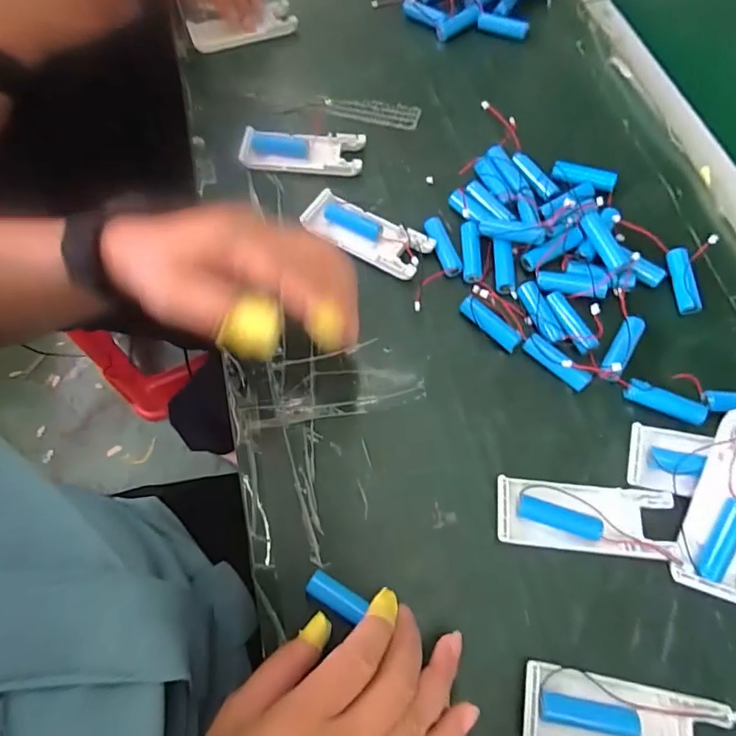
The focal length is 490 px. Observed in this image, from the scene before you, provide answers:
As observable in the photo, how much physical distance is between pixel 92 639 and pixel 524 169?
429mm

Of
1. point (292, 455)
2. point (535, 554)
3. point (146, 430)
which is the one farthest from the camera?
point (146, 430)

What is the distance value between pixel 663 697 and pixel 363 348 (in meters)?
0.27

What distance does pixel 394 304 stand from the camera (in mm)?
372

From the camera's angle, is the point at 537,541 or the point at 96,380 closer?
the point at 537,541

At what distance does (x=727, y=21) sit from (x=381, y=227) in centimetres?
83.2

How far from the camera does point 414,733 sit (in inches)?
8.78

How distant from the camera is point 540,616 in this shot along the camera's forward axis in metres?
0.28

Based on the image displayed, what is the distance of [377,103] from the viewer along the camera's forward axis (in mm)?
448

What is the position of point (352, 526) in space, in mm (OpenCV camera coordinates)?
(-10, 102, 312)

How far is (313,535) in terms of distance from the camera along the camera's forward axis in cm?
30.6

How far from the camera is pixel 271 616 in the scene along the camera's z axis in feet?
0.93

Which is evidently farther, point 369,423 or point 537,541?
point 369,423

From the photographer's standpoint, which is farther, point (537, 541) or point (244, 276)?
point (537, 541)

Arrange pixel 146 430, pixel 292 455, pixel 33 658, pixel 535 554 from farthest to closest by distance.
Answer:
pixel 146 430 > pixel 292 455 > pixel 535 554 > pixel 33 658

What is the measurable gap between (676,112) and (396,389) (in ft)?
1.12

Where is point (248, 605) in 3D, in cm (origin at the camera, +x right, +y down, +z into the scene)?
(-9.7, 19.2, 39.3)

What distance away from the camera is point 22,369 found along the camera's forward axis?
1.13 meters

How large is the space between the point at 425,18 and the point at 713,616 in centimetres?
54.5

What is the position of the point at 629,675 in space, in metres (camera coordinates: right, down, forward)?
(0.145, 0.171, 0.270)

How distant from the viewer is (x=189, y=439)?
1038 mm

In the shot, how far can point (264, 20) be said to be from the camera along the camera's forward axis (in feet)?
1.58

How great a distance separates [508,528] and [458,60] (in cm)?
43.2
